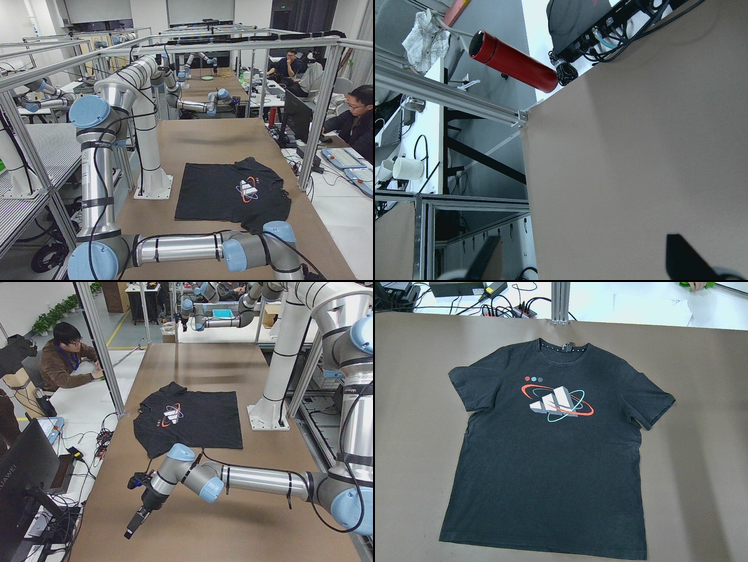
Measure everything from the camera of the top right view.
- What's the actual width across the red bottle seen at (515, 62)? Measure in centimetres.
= 6.3
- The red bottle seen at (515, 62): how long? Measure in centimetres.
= 22.8
